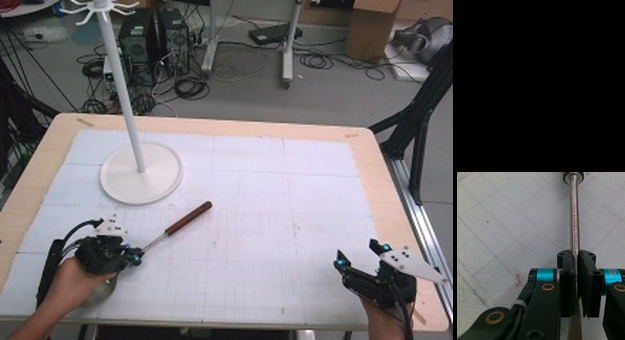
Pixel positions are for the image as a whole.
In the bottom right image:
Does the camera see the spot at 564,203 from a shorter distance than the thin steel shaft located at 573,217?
No.

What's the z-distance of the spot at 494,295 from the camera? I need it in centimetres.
11.0 centimetres.

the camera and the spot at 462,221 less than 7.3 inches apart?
Yes.

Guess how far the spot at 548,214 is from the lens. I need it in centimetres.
13.1 centimetres.

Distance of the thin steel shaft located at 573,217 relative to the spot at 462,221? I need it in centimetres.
8.9 centimetres.

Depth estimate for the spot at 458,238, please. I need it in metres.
0.125 metres.

